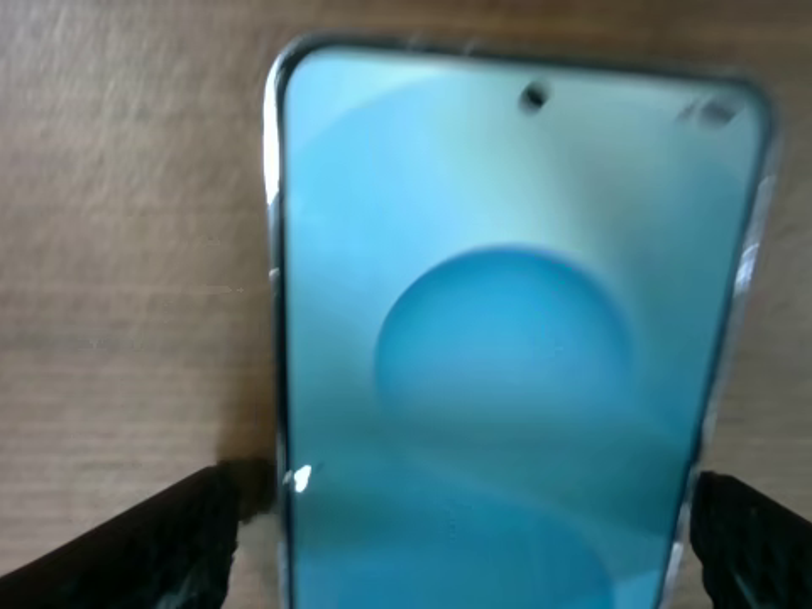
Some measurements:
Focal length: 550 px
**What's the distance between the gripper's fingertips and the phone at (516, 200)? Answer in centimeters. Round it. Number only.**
5

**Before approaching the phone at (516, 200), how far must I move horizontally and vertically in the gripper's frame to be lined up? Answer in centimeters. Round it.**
right 1 and up 5

